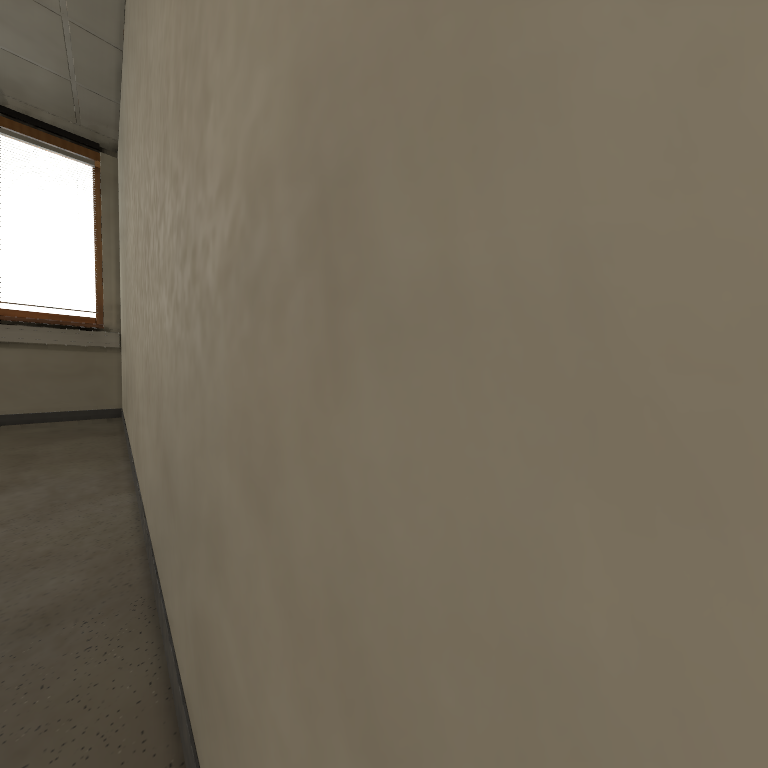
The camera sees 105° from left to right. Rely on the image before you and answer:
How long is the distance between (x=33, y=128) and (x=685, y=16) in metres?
4.56

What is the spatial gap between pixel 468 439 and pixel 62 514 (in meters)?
2.04

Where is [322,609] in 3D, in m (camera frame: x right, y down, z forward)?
(-0.041, 0.151, 0.196)

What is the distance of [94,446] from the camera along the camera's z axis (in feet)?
7.34

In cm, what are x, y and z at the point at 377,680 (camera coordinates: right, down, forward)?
(-0.3, 15.8, 15.6)

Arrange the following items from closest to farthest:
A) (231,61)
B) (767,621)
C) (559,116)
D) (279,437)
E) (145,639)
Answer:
(767,621) → (559,116) → (279,437) → (231,61) → (145,639)

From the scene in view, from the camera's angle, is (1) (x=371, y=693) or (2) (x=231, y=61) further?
(2) (x=231, y=61)

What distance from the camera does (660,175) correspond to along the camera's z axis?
74 millimetres

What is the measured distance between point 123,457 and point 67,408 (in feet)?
5.08

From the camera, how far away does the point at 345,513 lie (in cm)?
17.5

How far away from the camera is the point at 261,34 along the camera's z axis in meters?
0.26

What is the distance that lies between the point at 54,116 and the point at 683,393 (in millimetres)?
4467

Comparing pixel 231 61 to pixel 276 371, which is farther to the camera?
pixel 231 61

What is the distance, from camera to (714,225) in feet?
0.22

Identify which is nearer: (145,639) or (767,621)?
(767,621)

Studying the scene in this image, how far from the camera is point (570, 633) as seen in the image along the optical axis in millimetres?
90

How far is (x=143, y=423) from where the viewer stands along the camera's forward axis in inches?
47.80

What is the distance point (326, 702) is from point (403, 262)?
0.915 feet

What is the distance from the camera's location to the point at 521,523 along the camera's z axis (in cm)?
10.0

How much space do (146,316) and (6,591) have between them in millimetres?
968

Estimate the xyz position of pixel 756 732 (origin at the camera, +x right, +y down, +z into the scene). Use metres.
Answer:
(0.081, 0.076, 0.064)

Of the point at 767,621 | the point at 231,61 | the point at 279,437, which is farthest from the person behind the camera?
the point at 231,61

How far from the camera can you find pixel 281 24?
0.23 meters
